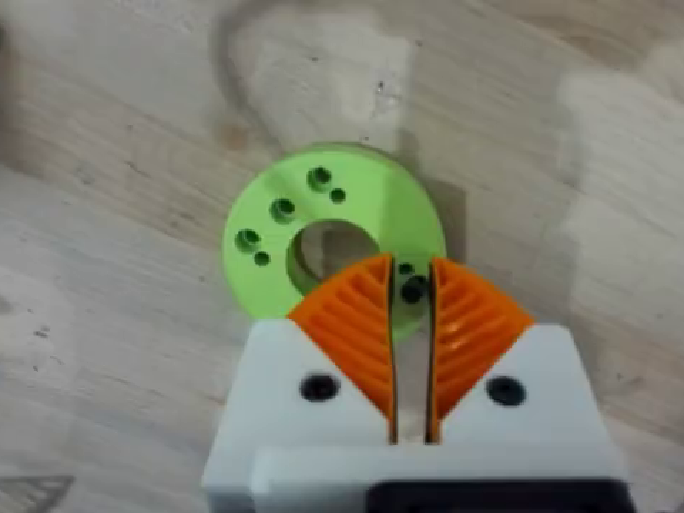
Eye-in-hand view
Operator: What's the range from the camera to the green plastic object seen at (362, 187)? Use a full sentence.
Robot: Relative to the camera, the green plastic object seen at (362, 187) sits at a depth of 19.4 cm.
